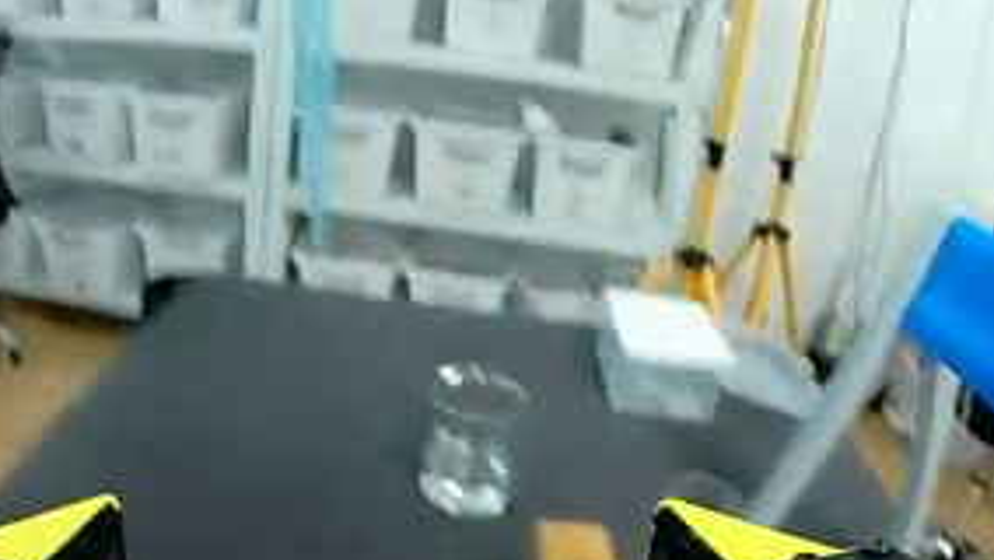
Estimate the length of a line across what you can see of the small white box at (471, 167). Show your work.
True span ≈ 24.4 cm
Edge pixels: (419, 160), (513, 174)
Span in the image = sqrt((513 - 419)^2 + (174 - 160)^2) = 95 px
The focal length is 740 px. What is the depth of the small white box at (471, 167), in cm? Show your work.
Depth = focal length * true span / span in the image = 740 * 24.4 / 95 = 190.1 cm
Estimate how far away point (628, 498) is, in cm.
50.8
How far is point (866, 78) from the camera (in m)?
2.150
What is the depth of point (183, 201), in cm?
238.0
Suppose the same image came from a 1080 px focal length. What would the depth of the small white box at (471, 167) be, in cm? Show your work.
Depth = focal length * true span / span in the image = 1080 * 24.4 / 95 = 277.4 cm
